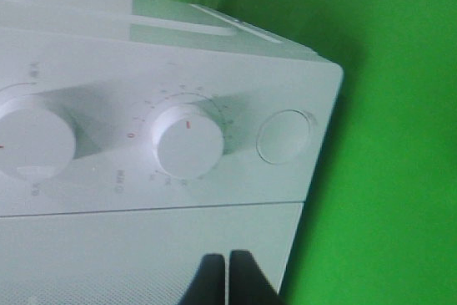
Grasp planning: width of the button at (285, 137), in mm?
35 millimeters
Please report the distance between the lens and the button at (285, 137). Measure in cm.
24.2 centimeters
